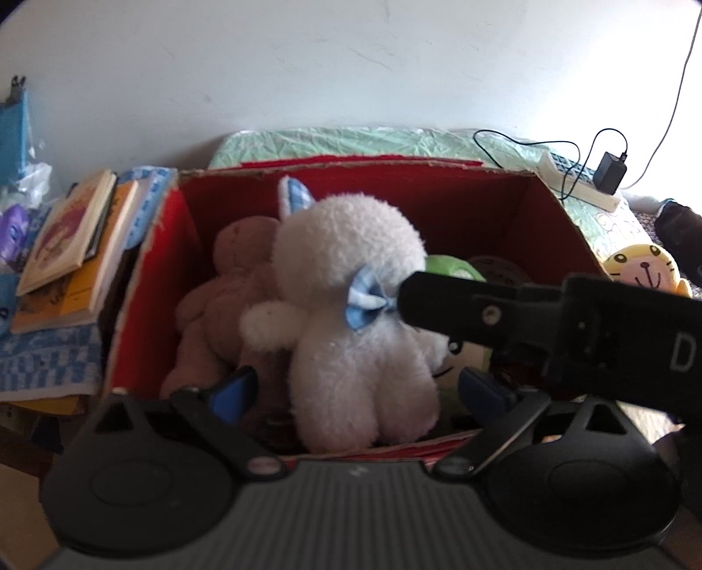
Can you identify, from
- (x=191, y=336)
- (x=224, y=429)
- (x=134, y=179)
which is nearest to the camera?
(x=224, y=429)

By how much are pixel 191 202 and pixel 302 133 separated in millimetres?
356

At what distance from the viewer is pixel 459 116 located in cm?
53.4

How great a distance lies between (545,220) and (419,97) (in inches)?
15.46

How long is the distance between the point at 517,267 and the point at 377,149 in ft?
1.07

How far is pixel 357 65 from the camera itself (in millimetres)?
442

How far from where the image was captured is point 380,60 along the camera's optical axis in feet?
1.43

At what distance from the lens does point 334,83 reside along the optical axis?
0.46m

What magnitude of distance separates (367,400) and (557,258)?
195mm

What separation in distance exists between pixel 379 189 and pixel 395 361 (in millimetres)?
150

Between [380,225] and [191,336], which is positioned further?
[191,336]

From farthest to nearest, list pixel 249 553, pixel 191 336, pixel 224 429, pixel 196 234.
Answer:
pixel 196 234, pixel 191 336, pixel 224 429, pixel 249 553

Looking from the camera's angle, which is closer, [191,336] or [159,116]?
[191,336]

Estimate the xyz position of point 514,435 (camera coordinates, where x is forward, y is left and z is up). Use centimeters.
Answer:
(6.9, -3.8, -3.6)

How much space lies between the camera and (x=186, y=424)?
0.238 feet

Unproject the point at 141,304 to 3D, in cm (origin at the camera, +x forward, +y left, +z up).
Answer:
(14.7, 11.9, -0.7)

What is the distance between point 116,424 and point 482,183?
0.27 metres

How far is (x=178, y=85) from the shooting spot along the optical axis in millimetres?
407

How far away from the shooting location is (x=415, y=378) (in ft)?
0.42

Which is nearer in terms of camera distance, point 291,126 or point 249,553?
point 249,553

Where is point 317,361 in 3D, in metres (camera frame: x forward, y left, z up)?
(0.120, 0.016, -0.026)

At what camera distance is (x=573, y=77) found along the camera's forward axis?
1.456ft

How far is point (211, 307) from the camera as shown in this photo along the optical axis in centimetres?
18.0
